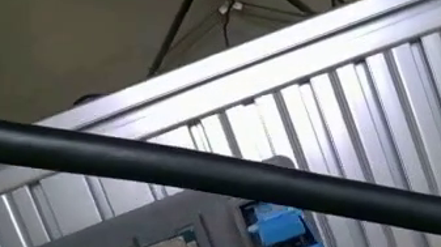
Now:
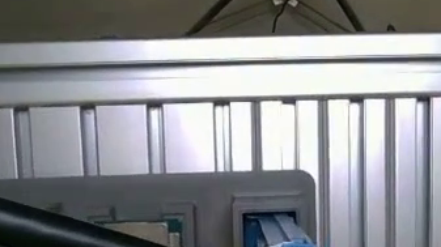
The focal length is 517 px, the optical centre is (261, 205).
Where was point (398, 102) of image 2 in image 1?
[339, 71]
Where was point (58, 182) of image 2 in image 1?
[83, 233]
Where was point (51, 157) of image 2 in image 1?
[71, 214]
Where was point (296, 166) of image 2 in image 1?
[273, 153]
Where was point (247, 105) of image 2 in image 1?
[216, 117]
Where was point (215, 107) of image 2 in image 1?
[190, 128]
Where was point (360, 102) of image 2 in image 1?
[308, 82]
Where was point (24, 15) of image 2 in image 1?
[1, 102]
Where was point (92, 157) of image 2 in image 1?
[104, 203]
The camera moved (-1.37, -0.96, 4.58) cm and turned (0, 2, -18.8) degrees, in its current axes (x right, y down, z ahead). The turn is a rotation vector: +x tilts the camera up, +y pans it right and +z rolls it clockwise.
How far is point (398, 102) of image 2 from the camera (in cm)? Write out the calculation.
Same point in image 1: (339, 71)
Lens distortion: small
With the camera's turn undone = (339, 71) rotated by (0, -2, 18.8) degrees = (360, 101)
Disparity in x = 360 - 398 = -38 px
Pixels from centre = 360 - 261 = 99 px
Depth = (focal length × move right - pixels from centre × move ahead) / disparity = (517 × (-1.37) - 99 × 4.58) / (-38) = (-708.29 - 453.42) / (-38) = -1161.71 / (-38) = 30.6 cm
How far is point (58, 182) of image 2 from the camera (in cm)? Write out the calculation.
Same point in image 1: (83, 233)
Lens distortion: small
With the camera's turn undone = (83, 233) rotated by (0, -2, 18.8) degrees = (63, 171)
Disparity in y = 171 - 182 = -11 px
Pixels from centre = 171 - 205 = -34 px
Depth = (focal length × move down - pixels from centre × move ahead) / disparity = (517 × (-0.96) - (-34) × 4.58) / (-11) = (-496.32 - (-155.72)) / (-11) = -340.6 / (-11) = 31.0 cm
